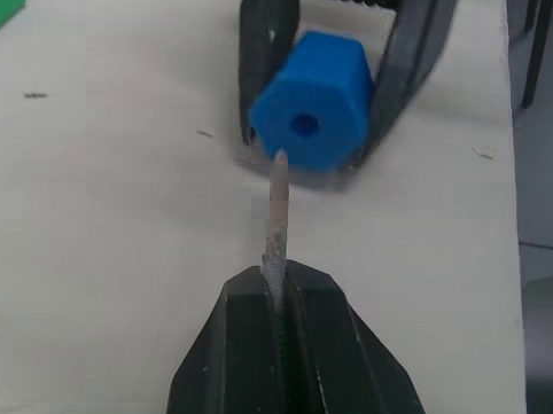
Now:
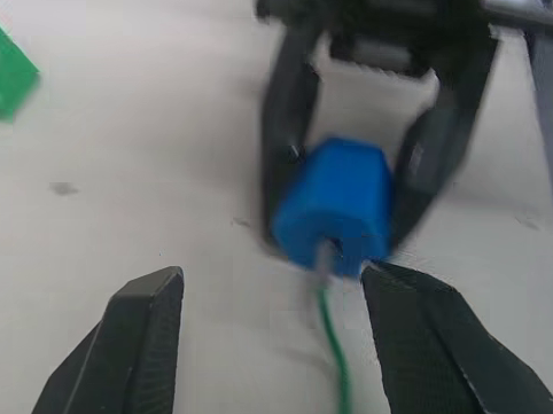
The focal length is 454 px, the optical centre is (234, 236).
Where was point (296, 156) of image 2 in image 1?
moved
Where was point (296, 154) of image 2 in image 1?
moved
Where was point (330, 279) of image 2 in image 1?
moved
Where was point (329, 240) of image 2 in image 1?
moved
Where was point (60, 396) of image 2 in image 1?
on the gripper
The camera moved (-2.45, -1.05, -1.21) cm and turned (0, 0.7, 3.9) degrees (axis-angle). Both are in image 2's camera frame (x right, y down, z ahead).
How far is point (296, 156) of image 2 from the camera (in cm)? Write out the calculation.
In image 1: it moved, so can't triangulate
Depth by eye ≈ 13.3 cm
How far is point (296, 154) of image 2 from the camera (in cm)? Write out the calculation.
In image 1: it moved, so can't triangulate
Depth by eye ≈ 13.3 cm
